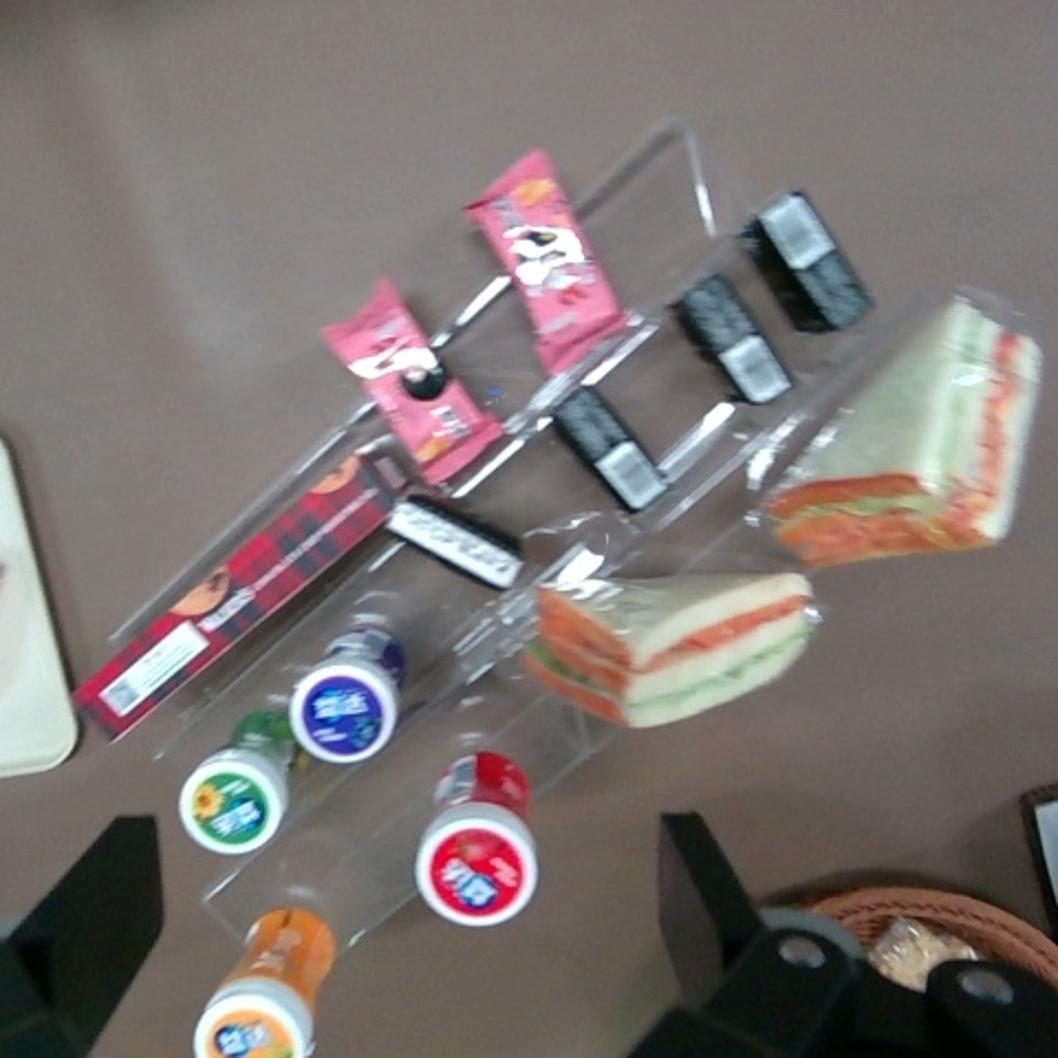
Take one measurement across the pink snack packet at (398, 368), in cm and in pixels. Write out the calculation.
Actual span ≈ 11.5 cm
Edges: (357, 314), (470, 461)
Span in pixels = √((470 - 357)² + (461 - 314)²) = 185 px
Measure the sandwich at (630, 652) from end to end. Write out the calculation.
Actual span ≈ 14.4 cm
Edges: (525, 658), (805, 644)
Span in pixels = √((805 - 525)² + (658 - 644)²) = 280 px
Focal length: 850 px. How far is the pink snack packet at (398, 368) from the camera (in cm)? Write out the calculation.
Distance = focal length × actual span / span in pixels = 850 × 11.5 / 185 = 52.8 cm
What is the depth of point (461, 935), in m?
0.652
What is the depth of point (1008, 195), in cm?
55.5
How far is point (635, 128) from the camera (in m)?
0.560
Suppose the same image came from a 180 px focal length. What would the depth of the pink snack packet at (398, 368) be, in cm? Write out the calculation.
Distance = focal length × actual span / span in pixels = 180 × 11.5 / 185 = 11.2 cm
